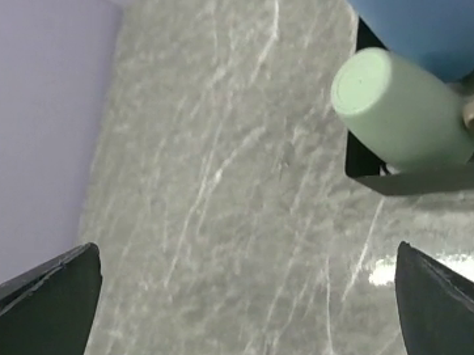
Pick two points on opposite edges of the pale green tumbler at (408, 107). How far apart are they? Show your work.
Actual span ≈ 6.7 cm
Opposite edges: (374, 151), (434, 76)
Span in pixels = √((434 - 374)² + (151 - 76)²) = 96 px
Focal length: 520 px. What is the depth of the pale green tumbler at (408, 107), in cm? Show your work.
Depth = focal length × actual span / span in pixels = 520 × 6.7 / 96 = 36.3 cm
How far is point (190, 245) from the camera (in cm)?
67.1
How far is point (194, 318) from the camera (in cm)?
62.7
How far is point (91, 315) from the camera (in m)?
0.143
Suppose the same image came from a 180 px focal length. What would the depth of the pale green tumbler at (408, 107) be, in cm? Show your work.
Depth = focal length × actual span / span in pixels = 180 × 6.7 / 96 = 12.6 cm
